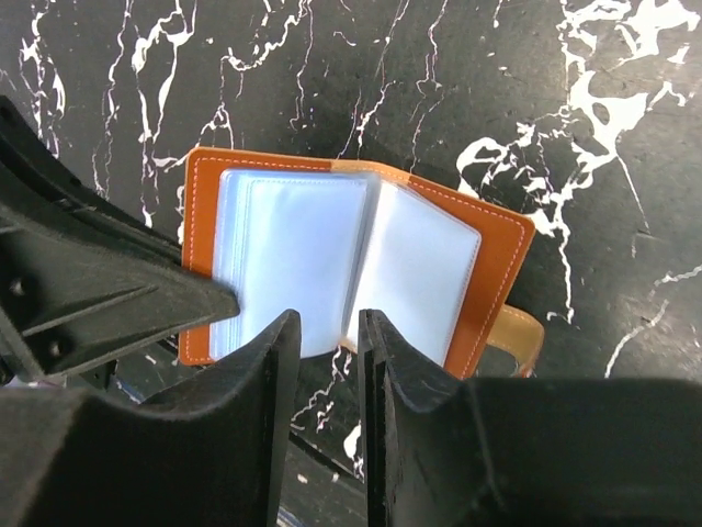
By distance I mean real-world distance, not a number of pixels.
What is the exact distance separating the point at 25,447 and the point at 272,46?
0.23m

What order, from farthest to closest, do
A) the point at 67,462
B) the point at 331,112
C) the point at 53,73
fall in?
the point at 53,73 → the point at 331,112 → the point at 67,462

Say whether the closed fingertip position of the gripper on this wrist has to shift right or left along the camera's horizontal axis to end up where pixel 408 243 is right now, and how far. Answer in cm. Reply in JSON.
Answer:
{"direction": "right", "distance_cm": 3.3}

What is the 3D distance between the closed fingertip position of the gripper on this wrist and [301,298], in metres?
0.06

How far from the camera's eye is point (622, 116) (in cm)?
16.6

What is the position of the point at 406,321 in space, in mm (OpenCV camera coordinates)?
(25, 25, 200)

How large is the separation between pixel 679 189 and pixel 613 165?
2.5 centimetres

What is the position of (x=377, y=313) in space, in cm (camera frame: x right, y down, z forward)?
(0.8, 1.4, 13.7)

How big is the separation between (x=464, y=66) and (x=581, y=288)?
109mm

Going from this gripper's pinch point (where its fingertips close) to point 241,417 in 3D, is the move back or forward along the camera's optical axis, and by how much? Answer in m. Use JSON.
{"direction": "back", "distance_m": 0.086}

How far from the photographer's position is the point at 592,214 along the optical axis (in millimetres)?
178

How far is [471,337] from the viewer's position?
0.19m

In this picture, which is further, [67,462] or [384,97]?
[384,97]

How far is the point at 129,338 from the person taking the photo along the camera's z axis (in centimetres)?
18.2

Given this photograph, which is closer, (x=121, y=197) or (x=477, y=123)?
(x=477, y=123)

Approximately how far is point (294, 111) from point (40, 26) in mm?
216

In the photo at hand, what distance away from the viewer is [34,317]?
0.16m

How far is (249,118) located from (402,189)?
10.6cm

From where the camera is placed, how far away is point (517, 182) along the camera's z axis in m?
0.19

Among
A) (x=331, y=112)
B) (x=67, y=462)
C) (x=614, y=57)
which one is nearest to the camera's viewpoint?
(x=67, y=462)

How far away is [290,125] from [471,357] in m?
0.15

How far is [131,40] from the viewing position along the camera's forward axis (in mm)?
263

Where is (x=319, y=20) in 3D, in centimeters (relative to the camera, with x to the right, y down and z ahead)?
(-1.6, -12.0, 20.8)

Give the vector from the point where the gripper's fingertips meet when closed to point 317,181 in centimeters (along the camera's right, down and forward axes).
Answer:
(-0.6, -5.2, 2.9)

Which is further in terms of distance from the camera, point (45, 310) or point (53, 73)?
point (53, 73)

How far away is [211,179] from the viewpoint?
0.16m

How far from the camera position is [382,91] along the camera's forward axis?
20.4 cm
